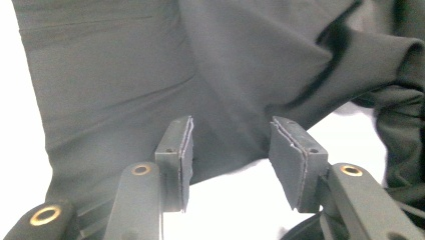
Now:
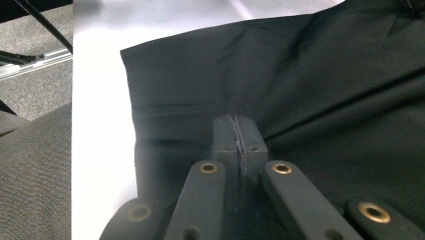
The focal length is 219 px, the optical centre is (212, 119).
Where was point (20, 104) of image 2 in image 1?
out of view
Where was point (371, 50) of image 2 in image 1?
out of view
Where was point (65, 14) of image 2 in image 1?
out of view
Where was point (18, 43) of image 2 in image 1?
out of view
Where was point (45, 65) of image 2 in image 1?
out of view
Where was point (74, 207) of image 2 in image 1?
out of view
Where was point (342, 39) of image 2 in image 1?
out of view
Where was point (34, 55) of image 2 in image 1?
out of view
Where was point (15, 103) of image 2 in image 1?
out of view
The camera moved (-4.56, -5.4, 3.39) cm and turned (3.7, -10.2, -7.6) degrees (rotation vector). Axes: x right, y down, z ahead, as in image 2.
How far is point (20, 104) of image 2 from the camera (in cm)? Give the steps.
In image 1: out of view, so can't triangulate
Depth by eye ≈ 116.8 cm
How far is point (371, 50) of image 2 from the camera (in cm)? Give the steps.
In image 1: out of view, so can't triangulate
Depth by eye ≈ 14.6 cm
